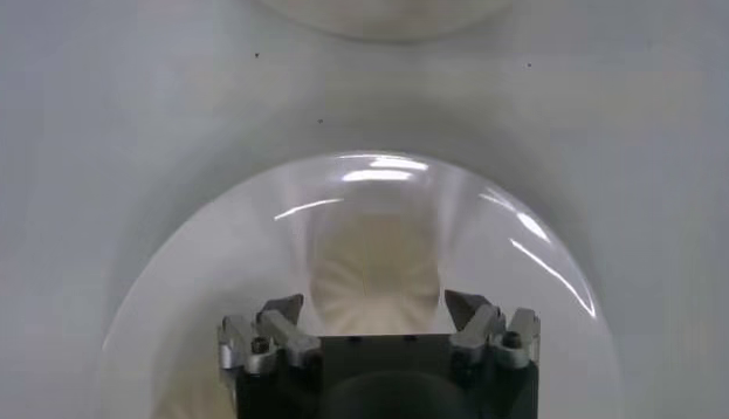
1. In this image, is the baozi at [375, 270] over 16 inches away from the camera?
no
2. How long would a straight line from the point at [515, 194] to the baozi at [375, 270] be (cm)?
~11.7 centimetres
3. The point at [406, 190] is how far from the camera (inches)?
~9.6 inches
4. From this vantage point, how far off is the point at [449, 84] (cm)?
~27.2 centimetres
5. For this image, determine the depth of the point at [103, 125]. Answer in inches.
~9.9 inches
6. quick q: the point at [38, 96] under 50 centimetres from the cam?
yes
